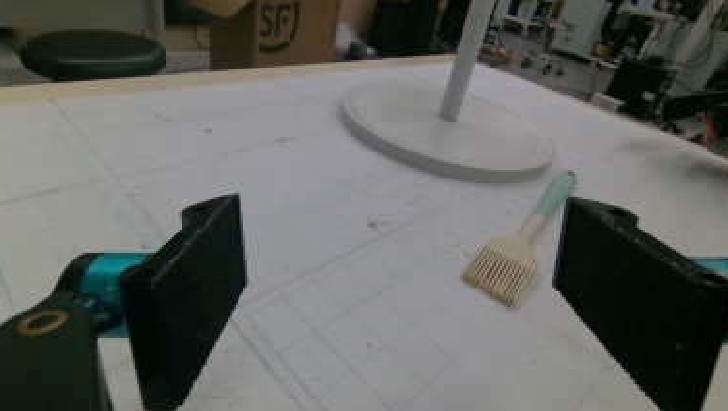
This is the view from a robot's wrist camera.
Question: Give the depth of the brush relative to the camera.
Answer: 25.5 centimetres

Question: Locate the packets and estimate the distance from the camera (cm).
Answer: I can't find the packets in this picture.

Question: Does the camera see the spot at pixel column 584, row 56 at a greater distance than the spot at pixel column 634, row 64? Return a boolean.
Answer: true

